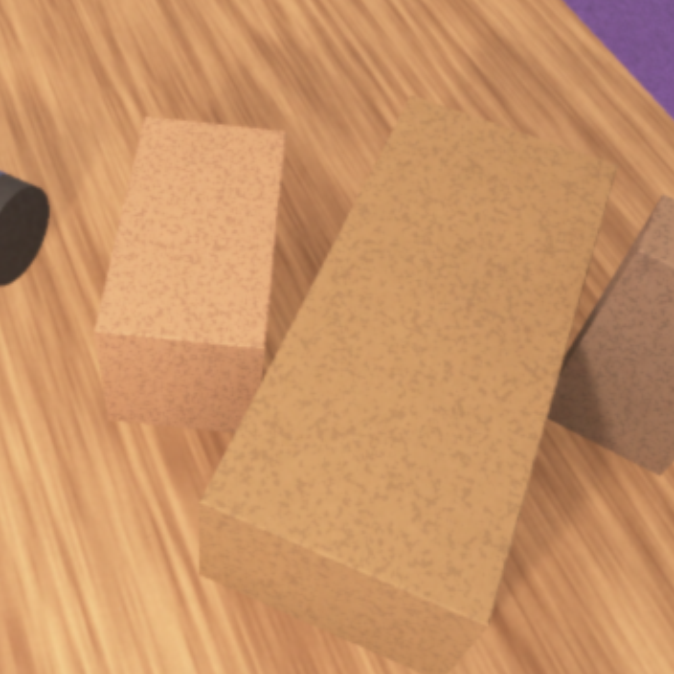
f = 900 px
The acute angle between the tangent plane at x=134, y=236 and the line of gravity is 90°.
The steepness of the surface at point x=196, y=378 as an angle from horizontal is 90°.
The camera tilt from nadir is 35°.
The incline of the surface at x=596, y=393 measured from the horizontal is 90°.
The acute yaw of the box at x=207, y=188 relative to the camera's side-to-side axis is 88°.
